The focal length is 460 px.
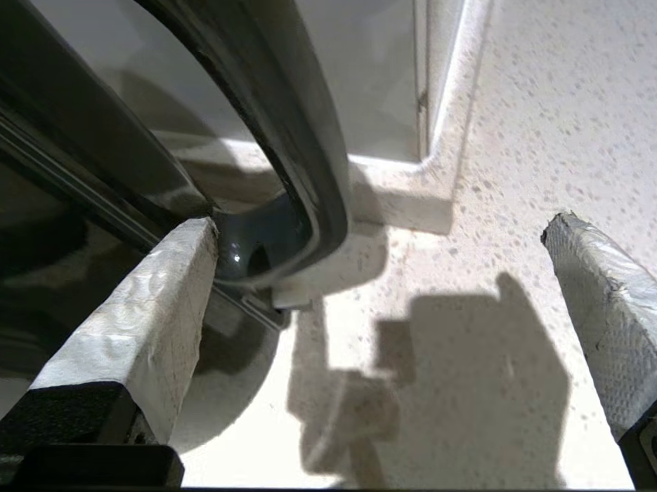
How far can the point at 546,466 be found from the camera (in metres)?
0.198

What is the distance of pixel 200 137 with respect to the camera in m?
0.254

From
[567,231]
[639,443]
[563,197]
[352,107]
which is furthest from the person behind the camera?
[563,197]

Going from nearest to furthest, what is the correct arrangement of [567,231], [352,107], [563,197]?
[567,231]
[352,107]
[563,197]

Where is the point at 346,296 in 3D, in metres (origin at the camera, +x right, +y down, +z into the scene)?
(0.010, 0.028, 0.248)

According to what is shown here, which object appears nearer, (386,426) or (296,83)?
(296,83)

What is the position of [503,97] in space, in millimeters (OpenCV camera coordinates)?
(109, -92, 283)

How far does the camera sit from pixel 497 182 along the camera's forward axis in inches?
10.22

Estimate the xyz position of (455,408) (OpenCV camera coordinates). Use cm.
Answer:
(6.1, 7.9, 21.6)

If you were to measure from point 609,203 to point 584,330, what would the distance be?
170 mm

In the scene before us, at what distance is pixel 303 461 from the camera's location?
0.218m

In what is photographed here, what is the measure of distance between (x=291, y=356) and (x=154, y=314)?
0.505 feet

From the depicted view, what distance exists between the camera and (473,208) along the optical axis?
0.256 m

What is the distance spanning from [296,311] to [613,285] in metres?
0.175

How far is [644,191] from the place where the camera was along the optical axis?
9.50 inches

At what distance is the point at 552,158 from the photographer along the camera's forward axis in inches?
10.22

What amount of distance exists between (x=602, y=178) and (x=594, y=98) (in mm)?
56

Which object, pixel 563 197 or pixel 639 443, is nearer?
pixel 639 443

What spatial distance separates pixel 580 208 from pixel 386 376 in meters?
0.139

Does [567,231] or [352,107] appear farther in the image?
[352,107]

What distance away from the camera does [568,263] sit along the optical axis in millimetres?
114

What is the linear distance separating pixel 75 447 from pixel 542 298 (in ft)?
0.713

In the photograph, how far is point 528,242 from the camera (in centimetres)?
24.2
